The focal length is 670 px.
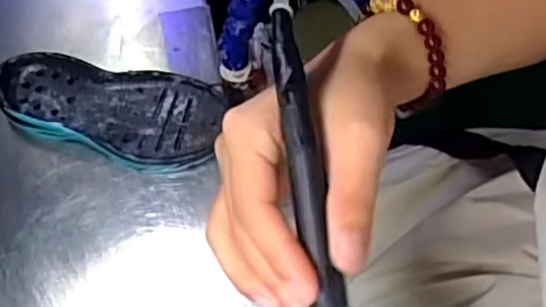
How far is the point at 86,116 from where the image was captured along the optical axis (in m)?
0.579

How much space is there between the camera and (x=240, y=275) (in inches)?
10.53

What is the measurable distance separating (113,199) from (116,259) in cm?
5.1

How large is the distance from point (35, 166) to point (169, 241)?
142 mm

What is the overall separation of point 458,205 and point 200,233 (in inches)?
8.91

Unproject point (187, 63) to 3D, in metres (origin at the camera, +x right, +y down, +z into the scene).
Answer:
(-0.079, -0.083, 0.612)

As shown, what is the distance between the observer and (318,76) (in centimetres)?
27.7

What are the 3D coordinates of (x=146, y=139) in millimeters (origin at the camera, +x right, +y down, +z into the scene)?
(-109, -12, 576)

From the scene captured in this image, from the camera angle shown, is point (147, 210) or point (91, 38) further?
point (91, 38)

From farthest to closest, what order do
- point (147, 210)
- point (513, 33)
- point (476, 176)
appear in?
point (147, 210)
point (476, 176)
point (513, 33)

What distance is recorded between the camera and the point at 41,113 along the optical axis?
0.584 metres

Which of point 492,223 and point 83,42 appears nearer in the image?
point 492,223

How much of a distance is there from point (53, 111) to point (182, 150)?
4.80 inches

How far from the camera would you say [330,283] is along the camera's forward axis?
25.4 cm

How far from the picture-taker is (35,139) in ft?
1.953

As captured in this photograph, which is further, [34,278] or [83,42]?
[83,42]

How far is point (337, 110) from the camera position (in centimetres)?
26.3

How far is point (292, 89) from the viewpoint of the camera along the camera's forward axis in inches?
10.10

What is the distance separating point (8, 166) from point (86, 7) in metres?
0.170

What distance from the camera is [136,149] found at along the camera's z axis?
0.573m

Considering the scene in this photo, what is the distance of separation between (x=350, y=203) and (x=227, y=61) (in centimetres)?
35.5

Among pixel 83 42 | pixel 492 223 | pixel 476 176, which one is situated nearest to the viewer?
pixel 492 223

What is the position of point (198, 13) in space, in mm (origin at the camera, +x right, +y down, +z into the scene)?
(-71, -134, 637)
